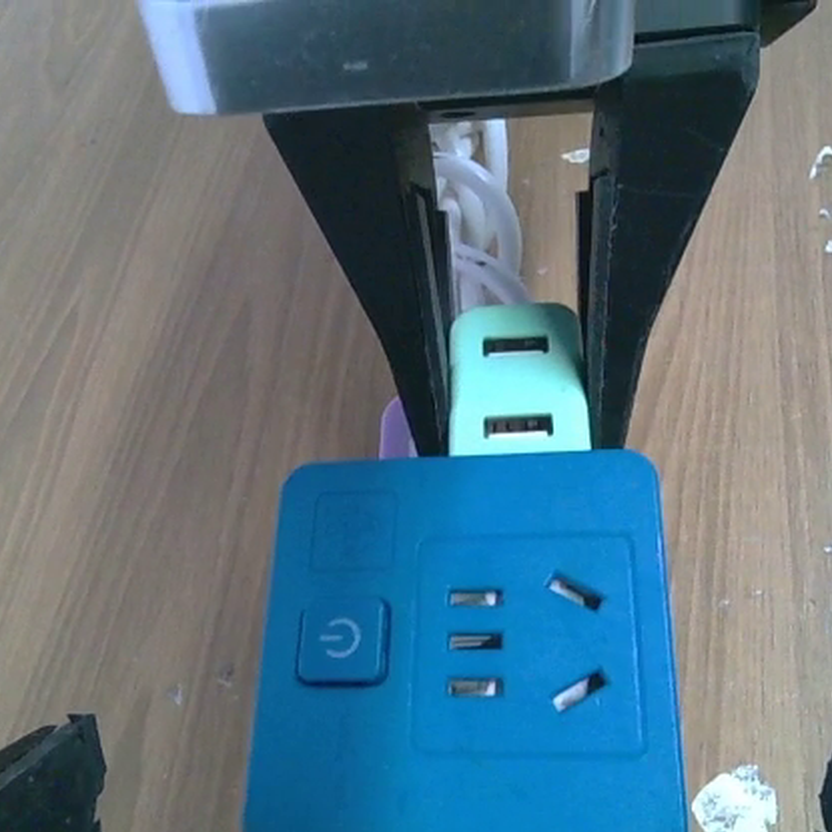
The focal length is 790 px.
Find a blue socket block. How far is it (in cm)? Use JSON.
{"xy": [466, 710], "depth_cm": 10.6}
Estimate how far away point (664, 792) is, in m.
0.098
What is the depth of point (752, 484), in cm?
20.9
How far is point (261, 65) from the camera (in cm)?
6.5
